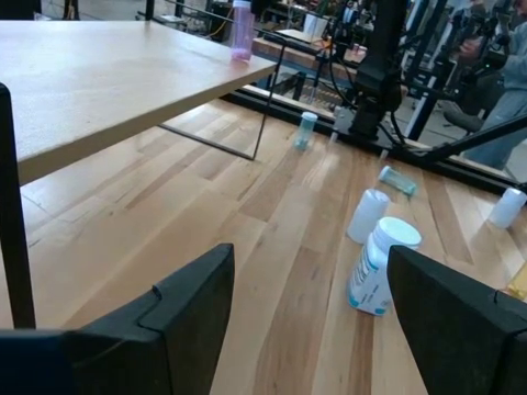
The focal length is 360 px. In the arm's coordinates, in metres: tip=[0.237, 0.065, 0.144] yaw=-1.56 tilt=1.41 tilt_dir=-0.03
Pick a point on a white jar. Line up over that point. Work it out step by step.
White jar: pixel (394, 232)
Spot straight below the gripper: below the image
Error right in the image ≈ 0.107 m
Error up in the image ≈ 0.168 m
Image right, in the arm's axes = (cos(yaw), sin(yaw)) = (cos(-1.56), sin(-1.56)) = (0.011, -1.000)
Image up, in the arm's axes = (-sin(yaw), cos(yaw)) = (1.000, 0.011)
Move = error right × image right + error up × image up = 0.107 × (0.011, -1.000) + 0.168 × (1.000, 0.011) = (0.169, -0.105) m
Goal = tip + move = (0.237, 0.065) + (0.169, -0.105) = (0.406, -0.040) m
Length of the move = √(0.169² + (-0.105)²) = 0.199 m
Lined up before moving (within 0.02 m)? 0.199 ≥ 0.02, so no
